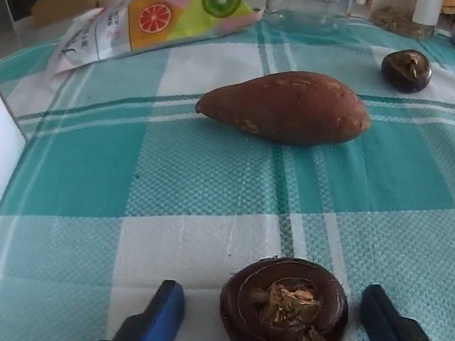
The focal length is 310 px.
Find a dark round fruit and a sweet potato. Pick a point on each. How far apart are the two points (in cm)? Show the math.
Dark round fruit: at (406, 68), depth ≈ 19.8 cm
Sweet potato: at (306, 108), depth ≈ 14.7 cm
Offset across the image ≈ 10.0 cm
Depth offset = 19.8 − 14.7 = 5.1 cm
Distance = √(offset across the image² + depth offset²) = √(10.0² + 5.1²) = 11.2 cm
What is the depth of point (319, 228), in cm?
14.1
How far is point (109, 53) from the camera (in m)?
0.22
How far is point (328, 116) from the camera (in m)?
0.15
